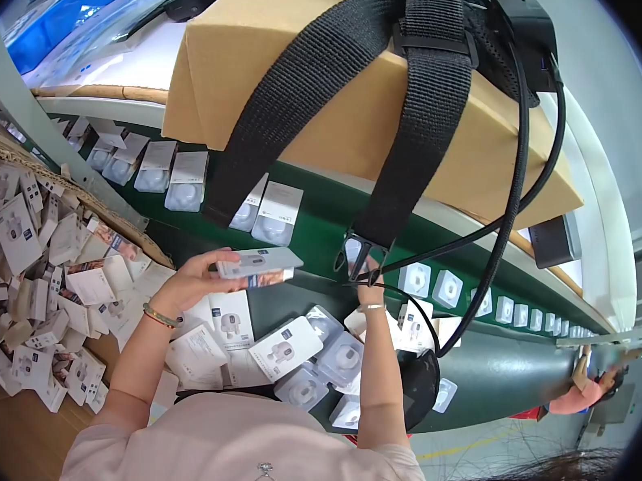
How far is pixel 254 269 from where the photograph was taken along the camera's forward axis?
0.38 metres

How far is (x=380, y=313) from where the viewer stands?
0.43 meters

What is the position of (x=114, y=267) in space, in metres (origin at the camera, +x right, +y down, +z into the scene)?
(-0.397, 0.052, 0.357)

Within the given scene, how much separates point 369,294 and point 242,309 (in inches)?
10.04

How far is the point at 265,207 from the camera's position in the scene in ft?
1.83

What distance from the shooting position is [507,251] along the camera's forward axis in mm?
217

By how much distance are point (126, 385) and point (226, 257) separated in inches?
10.57

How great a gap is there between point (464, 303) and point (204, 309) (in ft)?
2.38

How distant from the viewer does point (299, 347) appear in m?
0.47

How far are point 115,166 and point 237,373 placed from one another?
613 mm

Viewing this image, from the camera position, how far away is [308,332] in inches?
19.14

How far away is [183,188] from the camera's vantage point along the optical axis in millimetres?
529

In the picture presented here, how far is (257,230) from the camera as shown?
0.56m

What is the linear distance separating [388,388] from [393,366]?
0.129 feet

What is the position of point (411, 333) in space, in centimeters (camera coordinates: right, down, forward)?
(23.0, 23.1, 56.5)

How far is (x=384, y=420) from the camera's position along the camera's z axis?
293mm

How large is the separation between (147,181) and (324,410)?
2.367 ft

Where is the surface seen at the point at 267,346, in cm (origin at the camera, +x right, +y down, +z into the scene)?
(-10.4, 21.0, 45.4)
